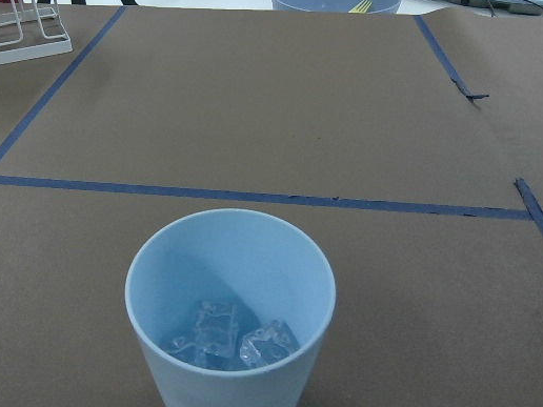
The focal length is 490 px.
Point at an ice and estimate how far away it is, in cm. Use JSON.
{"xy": [270, 343], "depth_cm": 21.9}
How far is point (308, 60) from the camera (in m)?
0.538
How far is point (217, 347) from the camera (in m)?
0.221
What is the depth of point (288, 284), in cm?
21.5
